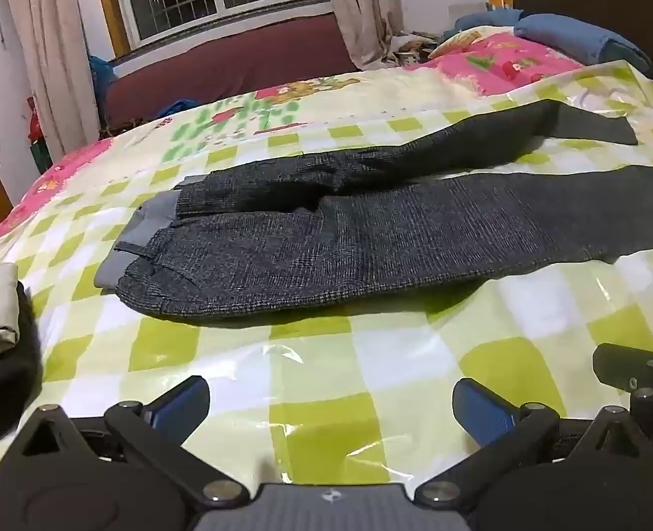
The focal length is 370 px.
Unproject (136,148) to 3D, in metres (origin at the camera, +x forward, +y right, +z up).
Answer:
(0.899, -0.527, 0.333)

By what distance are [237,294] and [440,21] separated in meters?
2.439

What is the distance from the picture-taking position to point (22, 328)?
0.290m

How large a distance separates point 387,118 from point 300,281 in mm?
501

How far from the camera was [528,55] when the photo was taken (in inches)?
28.80

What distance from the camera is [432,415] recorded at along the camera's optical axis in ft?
0.600

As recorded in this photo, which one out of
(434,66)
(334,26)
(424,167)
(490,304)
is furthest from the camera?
(334,26)

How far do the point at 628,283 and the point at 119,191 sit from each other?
0.745 metres

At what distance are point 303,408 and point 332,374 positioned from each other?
0.103 feet

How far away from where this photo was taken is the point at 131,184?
0.621 meters

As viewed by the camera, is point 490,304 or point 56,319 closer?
point 490,304

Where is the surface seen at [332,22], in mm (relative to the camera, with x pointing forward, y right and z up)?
(1855, 32, 1445)

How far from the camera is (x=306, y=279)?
29.7cm

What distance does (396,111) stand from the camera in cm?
69.9

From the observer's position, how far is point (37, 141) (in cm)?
185.7

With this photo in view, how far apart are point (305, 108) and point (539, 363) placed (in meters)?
0.772

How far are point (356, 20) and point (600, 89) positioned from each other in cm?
170.1

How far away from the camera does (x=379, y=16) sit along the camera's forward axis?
1.856 meters

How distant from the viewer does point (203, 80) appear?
1943mm

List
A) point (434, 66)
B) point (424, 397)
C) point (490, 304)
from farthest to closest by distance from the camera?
1. point (434, 66)
2. point (490, 304)
3. point (424, 397)

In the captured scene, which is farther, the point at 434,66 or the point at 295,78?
the point at 295,78

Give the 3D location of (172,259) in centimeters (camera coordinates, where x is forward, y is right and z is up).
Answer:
(34.3, -15.2, 0.8)

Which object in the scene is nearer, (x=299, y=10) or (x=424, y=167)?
(x=424, y=167)
